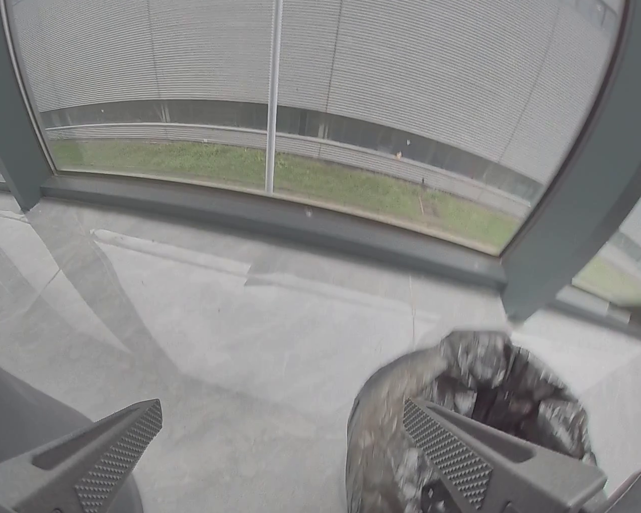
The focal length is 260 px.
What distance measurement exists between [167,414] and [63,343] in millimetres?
254

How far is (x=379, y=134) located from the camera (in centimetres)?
48.0

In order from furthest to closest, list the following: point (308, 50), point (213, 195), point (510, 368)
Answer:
1. point (213, 195)
2. point (308, 50)
3. point (510, 368)

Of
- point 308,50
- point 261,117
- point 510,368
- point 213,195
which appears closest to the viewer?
point 510,368

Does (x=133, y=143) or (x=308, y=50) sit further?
(x=133, y=143)

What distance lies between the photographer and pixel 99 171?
588 millimetres

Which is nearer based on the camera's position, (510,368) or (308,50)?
(510,368)

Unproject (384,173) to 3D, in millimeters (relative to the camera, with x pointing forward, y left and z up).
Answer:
(536, -135, 173)

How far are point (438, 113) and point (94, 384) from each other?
75.4cm

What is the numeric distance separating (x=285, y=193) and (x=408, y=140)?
0.290m

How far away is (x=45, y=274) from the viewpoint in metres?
0.394

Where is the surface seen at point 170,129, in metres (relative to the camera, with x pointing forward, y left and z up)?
(0.502, 0.332, 0.298)

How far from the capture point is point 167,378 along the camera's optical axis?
0.335 meters

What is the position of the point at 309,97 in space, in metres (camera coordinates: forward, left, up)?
(0.445, 0.013, 0.293)

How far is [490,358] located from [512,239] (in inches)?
20.02

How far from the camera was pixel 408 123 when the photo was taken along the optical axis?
17.92 inches

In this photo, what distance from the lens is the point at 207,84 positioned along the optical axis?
0.431 metres

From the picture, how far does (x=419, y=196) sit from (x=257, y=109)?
0.382 m

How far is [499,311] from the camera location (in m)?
0.573

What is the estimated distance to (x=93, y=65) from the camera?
374 millimetres

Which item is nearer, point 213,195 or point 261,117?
point 261,117

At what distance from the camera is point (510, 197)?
519mm

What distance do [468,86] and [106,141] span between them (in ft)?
2.720
